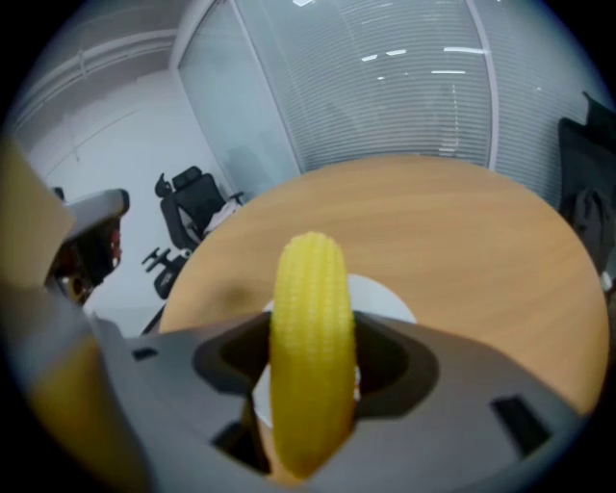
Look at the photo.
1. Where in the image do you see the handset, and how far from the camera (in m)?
no handset in view
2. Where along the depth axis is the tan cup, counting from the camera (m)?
can't see any tan cup
